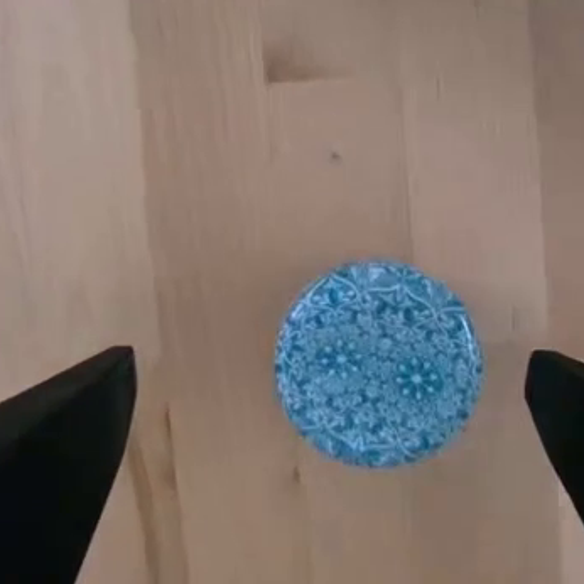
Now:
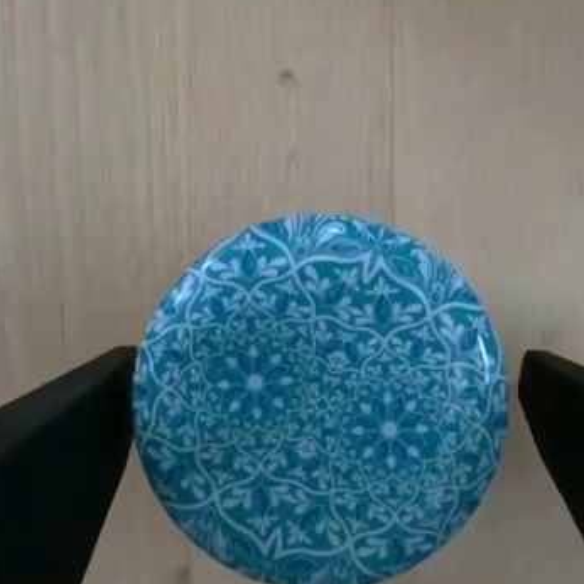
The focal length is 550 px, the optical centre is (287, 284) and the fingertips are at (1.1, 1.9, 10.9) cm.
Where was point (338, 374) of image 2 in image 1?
[386, 351]
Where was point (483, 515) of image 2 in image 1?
[471, 421]
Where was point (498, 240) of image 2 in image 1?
[479, 251]
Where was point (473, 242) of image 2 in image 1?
[464, 251]
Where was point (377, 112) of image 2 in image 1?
[395, 175]
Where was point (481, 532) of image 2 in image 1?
[472, 429]
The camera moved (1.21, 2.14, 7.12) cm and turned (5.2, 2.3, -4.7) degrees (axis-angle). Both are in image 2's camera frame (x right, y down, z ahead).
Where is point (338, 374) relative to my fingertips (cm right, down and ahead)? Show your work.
In image 1: (386, 351)
Lens distortion: small
With the camera's turn undone = (386, 351) rotated by (-5.2, -2.3, 4.7) degrees = (357, 409)
Parallax in y = 409 - 374 = 35 px
Pixels from centre = 409 - 284 = 125 px
Depth = (focal length * move down - pixels from centre * move ahead) / parallax = (550 * 2.14 - 125 * 7.12) / 35 = (1177 - 890) / 35 = 287 / 35 = 8.2 cm
Right of the camera = (x - centre x) * depth / focal length = (338 - 287) * 8.2 / 550 = 0.8 cm
Down from the camera = (y - centre y) * depth / focal length = (374 - 284) * 8.2 / 550 = 1.3 cm
From the fingertips = (right, down, depth) - fingertips = (0.8, 1.3, 8.2) - (1.1, 1.9, 10.9) = (-0.3, -0.6, -2.7) cm
Between the fingers? maybe
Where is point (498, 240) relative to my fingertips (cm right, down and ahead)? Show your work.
In image 1: (479, 251)
Lens distortion: small
With the camera's turn undone = (479, 251) rotated by (-5.2, -2.3, 4.7) degrees = (455, 316)
Parallax in y = 316 - 240 = 76 px
Pixels from centre = 316 - 284 = 32 px
Depth = (focal length * move down - pixels from centre * move ahead) / parallax = (550 * 2.14 - 32 * 7.12) / 76 = (1177 - 227.84) / 76 = 949.16 / 76 = 12.5 cm
Right of the camera = (x - centre x) * depth / focal length = (498 - 287) * 12.5 / 550 = 4.8 cm
Down from the camera = (y - centre y) * depth / focal length = (240 - 284) * 12.5 / 550 = -1.0 cm
From the fingertips = (right, down, depth) - fingertips = (4.8, -1.0, 12.5) - (1.1, 1.9, 10.9) = (3.7, -2.9, 1.6) cm
Between the fingers? no
